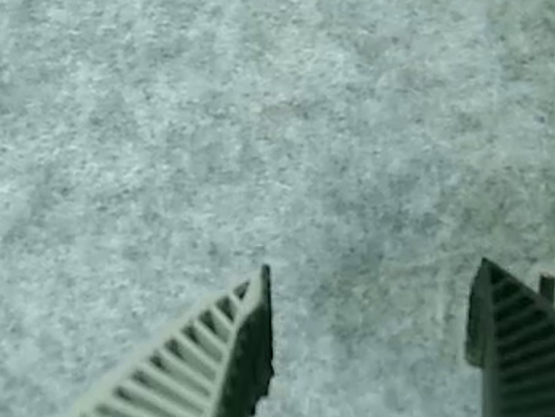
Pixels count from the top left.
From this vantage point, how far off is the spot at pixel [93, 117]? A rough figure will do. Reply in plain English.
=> The spot at pixel [93, 117] appears at a camera distance of 16 cm.
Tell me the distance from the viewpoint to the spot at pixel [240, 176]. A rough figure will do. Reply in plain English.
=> The distance between the camera and the spot at pixel [240, 176] comes out to 16 cm.
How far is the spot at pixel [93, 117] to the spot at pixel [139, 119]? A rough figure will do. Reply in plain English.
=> The vector from the spot at pixel [93, 117] to the spot at pixel [139, 119] has a length of 1 cm.
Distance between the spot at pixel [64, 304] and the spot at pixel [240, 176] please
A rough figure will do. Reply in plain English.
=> In the real scene, the spot at pixel [64, 304] and the spot at pixel [240, 176] are separated by 5 cm, point to point.
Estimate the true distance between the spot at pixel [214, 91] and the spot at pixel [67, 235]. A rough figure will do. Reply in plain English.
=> The Euclidean distance from the spot at pixel [214, 91] to the spot at pixel [67, 235] measures 4 cm.
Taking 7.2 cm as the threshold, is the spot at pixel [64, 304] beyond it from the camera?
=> Yes
